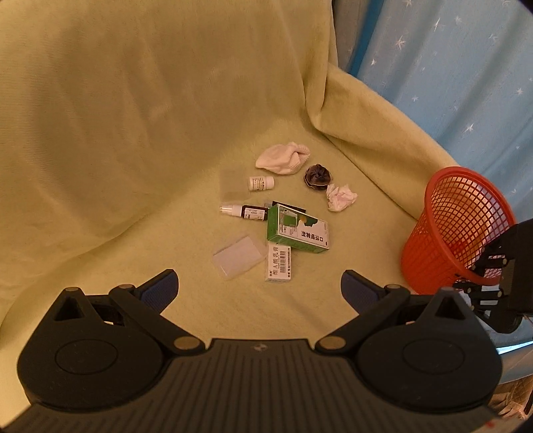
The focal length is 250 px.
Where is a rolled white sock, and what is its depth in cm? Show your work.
Pixel: (283, 159)
Edges: (279, 174), (286, 144)
Apparent size = √((286 - 279)² + (174 - 144)²) = 31 px
Physical size ≈ 6.1 cm
Depth = focal length × physical size / apparent size = 250 × 6.1 / 31 = 49.2 cm
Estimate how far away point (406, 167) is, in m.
0.472
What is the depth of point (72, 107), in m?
0.196
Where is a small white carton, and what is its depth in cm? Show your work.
Pixel: (278, 266)
Edges: (278, 244), (278, 281)
Apparent size = 281 - 244 = 37 px
Physical size ≈ 6.1 cm
Depth = focal length × physical size / apparent size = 250 × 6.1 / 37 = 41.2 cm
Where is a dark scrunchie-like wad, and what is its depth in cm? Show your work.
Pixel: (317, 176)
Edges: (306, 170), (328, 185)
Apparent size = √((328 - 306)² + (185 - 170)²) = 27 px
Physical size ≈ 5.3 cm
Depth = focal length × physical size / apparent size = 250 × 5.3 / 27 = 49.1 cm
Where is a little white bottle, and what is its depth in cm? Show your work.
Pixel: (261, 182)
Edges: (247, 184), (274, 183)
Apparent size = √((274 - 247)² + (184 - 183)²) = 27 px
Physical size ≈ 5.0 cm
Depth = focal length × physical size / apparent size = 250 × 5.0 / 27 = 46.3 cm
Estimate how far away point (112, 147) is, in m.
0.276
